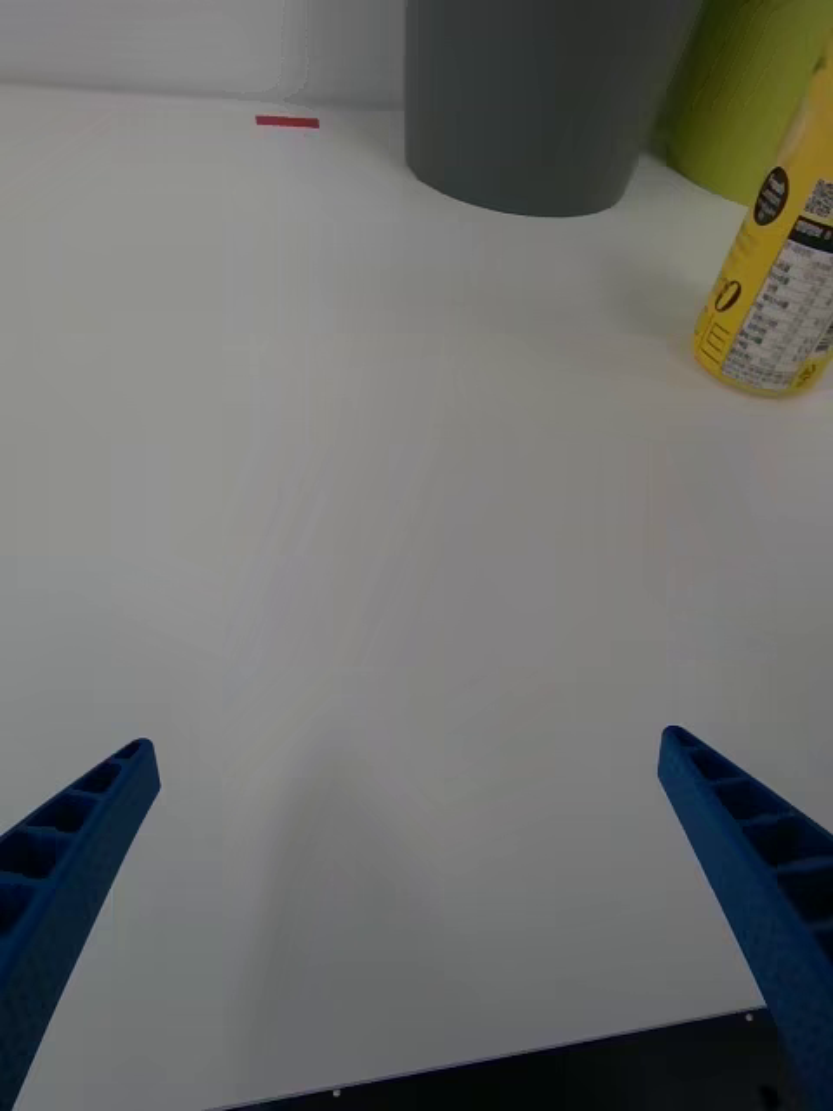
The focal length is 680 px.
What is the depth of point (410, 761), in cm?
18.7
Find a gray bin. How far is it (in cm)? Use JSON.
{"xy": [507, 106], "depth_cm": 38.8}
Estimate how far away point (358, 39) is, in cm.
50.4
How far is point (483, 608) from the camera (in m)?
0.224
